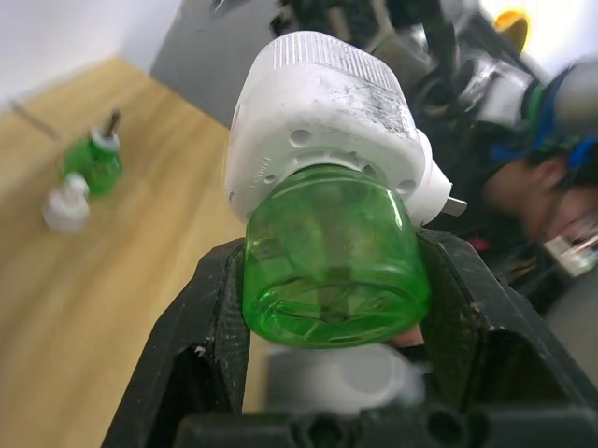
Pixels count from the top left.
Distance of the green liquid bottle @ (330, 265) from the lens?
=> roughly 7.1cm
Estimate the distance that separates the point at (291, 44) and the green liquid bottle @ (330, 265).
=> roughly 7.2cm
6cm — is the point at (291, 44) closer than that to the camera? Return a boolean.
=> false
